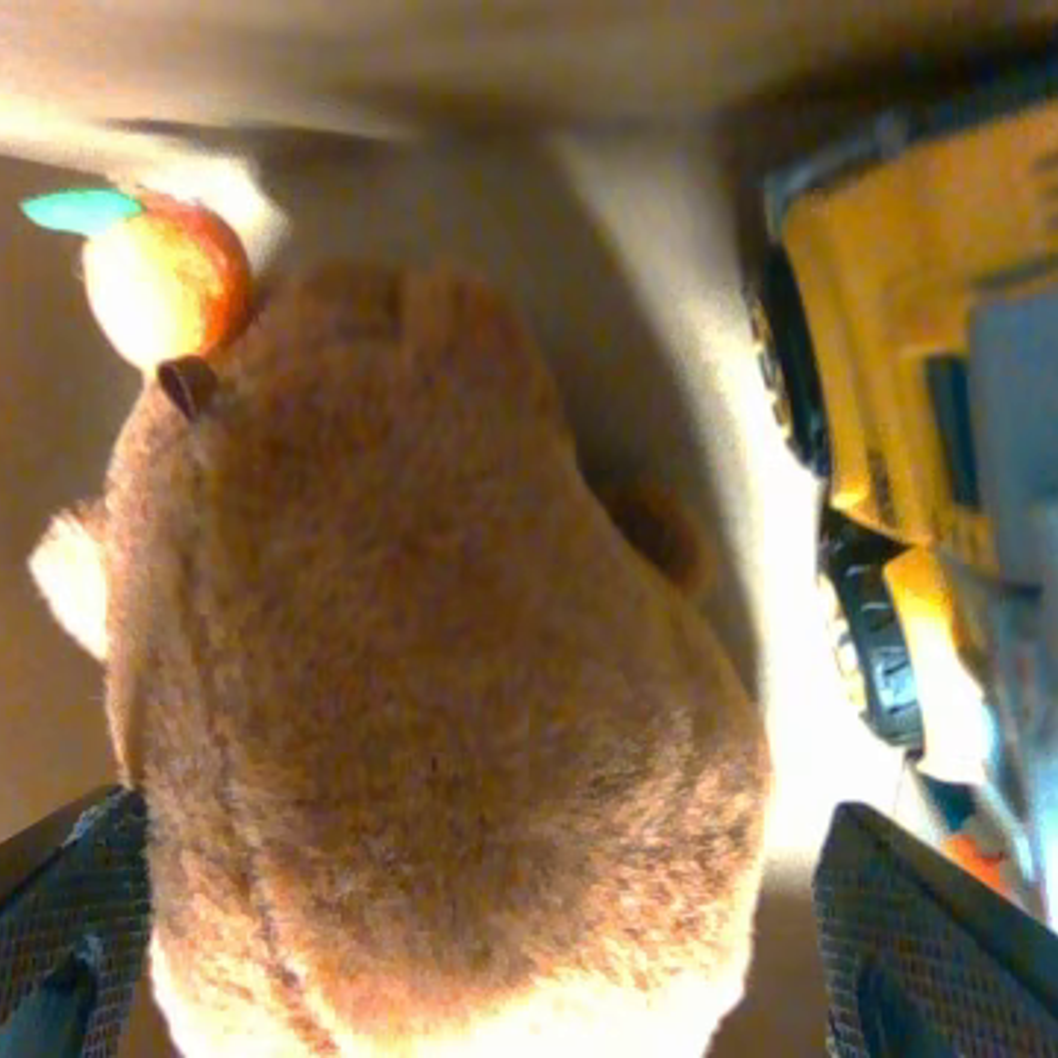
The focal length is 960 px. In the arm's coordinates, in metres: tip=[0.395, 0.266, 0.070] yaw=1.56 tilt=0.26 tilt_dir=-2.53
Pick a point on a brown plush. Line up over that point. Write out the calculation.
Brown plush: at (439, 724)
Where the gripper would land: (471, 875)
Offset right in the picture ≈ -0.003 m
Offset up in the picture ≈ 0.016 m
Picture right, in the arm's axes = (cos(yaw), sin(yaw)) = (cos(1.56), sin(1.56)) = (0.011, 1.000)
Picture up, in the arm's axes = (-sin(yaw), cos(yaw)) = (-1.000, 0.011)
Move = offset right × picture right + offset up × picture up = -0.003 × (0.011, 1.000) + 0.016 × (-1.000, 0.011) = (-0.016, -0.003) m
New position = tip + move = (0.395, 0.266) + (-0.016, -0.003) = (0.379, 0.263) m
Distance to move = √((-0.016)² + (-0.003)²) = 0.016 m
Lined up before the move (within 0.02 m)? 0.016 < 0.02, so yes
